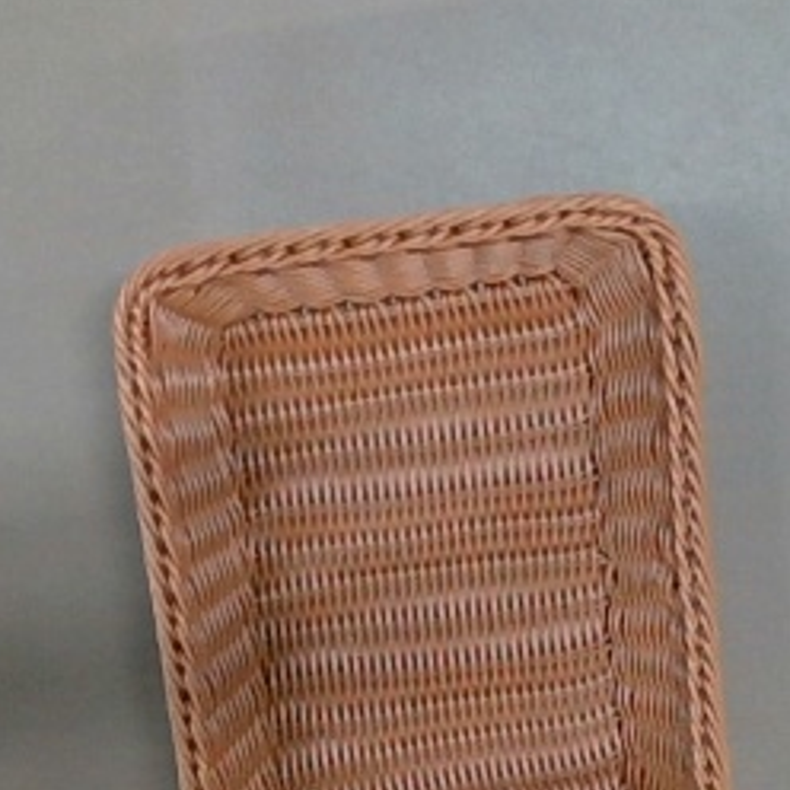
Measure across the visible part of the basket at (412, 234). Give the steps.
Actual span: about 24.2 cm
Opposite edges: (158, 629), (708, 558)
Apparent span = sqrt((708 - 158)^2 + (629 - 558)^2) = 555 px
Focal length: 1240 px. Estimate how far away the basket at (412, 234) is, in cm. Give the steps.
Depth = focal length * actual span / apparent span = 1240 * 24.2 / 555 = 54.1 cm
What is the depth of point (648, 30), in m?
0.556
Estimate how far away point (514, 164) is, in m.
0.567
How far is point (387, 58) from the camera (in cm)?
56.0
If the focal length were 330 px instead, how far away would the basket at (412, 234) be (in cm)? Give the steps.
Depth = focal length * actual span / apparent span = 330 * 24.2 / 555 = 14.4 cm
